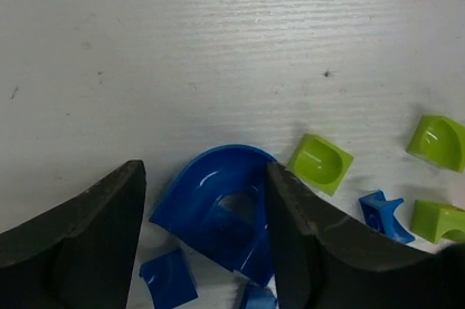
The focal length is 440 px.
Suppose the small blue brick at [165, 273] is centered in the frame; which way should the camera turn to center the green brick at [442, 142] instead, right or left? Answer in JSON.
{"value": "right"}
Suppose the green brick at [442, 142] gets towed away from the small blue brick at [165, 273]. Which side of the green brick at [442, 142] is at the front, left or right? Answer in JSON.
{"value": "right"}
